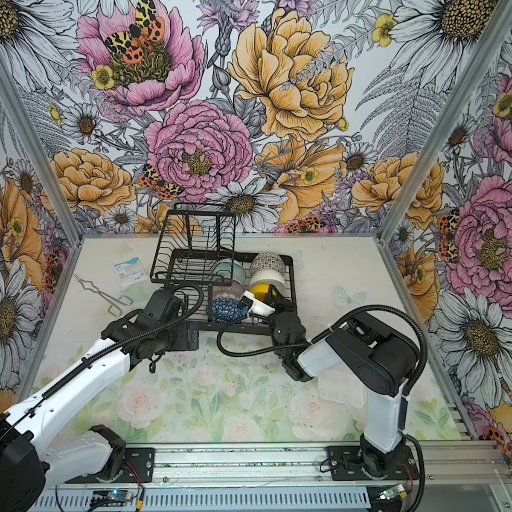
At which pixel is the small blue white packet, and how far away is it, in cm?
(129, 272), 112.0 cm
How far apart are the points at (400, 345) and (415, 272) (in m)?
0.680
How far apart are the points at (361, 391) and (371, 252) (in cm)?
55.8
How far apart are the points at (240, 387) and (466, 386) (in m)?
0.615
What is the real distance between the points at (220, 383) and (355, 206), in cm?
79.0
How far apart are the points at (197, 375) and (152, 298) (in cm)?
36.3
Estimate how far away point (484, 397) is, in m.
0.825
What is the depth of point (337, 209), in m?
1.194
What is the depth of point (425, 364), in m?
0.510
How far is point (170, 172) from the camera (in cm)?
107.0
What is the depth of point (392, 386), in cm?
50.5
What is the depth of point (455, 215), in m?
0.916
